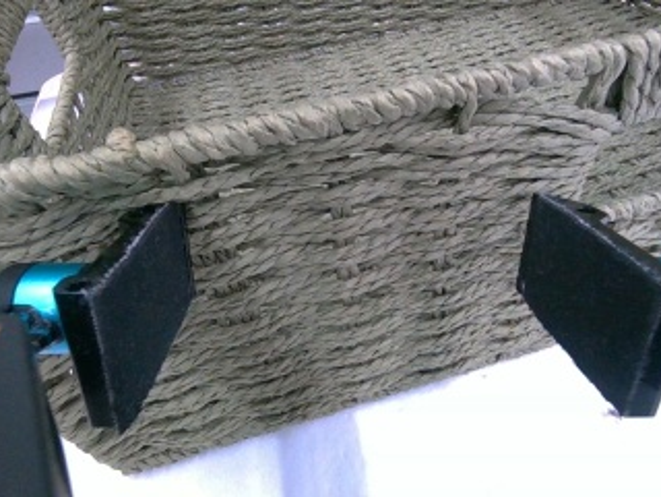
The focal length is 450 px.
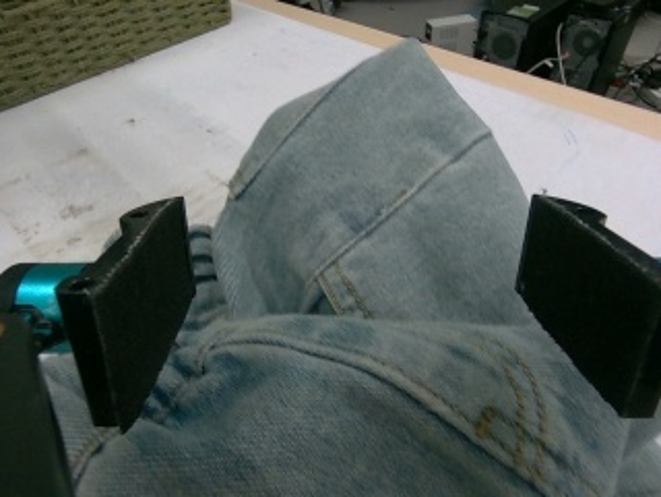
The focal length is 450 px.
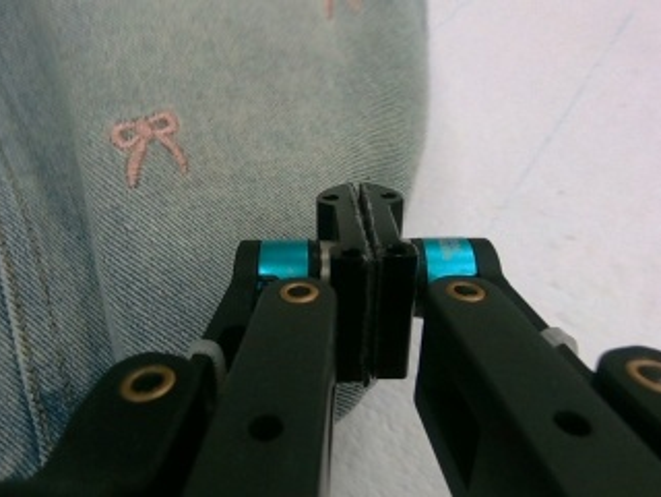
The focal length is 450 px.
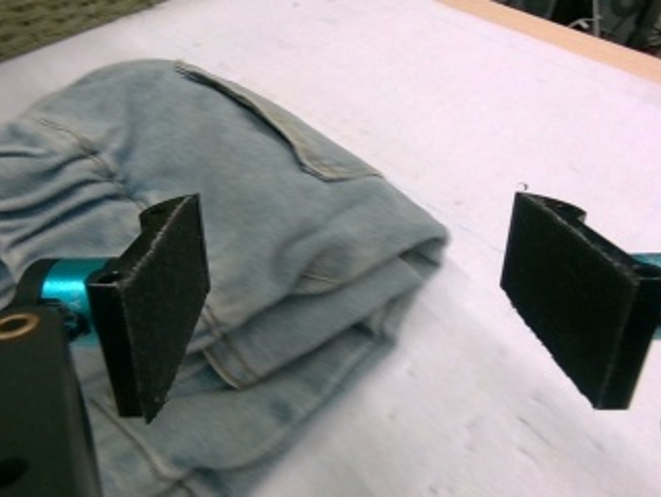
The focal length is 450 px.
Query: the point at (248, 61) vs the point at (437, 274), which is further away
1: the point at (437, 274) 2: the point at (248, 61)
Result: 2: the point at (248, 61)
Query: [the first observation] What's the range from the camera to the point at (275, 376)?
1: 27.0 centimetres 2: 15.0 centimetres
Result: 2: 15.0 centimetres
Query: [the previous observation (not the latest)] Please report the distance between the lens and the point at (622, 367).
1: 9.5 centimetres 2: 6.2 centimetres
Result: 2: 6.2 centimetres
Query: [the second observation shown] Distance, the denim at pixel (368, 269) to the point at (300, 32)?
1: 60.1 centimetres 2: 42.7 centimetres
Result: 2: 42.7 centimetres
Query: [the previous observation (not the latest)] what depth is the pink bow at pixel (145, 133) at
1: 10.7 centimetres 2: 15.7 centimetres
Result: 2: 15.7 centimetres
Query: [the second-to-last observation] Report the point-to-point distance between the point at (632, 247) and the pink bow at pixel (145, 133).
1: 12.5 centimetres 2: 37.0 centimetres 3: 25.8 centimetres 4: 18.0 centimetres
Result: 4: 18.0 centimetres
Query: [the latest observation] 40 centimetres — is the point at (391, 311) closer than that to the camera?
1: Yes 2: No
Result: 1: Yes
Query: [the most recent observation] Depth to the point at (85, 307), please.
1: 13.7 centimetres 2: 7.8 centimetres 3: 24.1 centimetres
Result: 2: 7.8 centimetres
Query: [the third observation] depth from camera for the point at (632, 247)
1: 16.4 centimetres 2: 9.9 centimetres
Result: 1: 16.4 centimetres
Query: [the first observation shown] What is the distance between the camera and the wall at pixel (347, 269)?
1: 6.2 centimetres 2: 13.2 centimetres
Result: 2: 13.2 centimetres
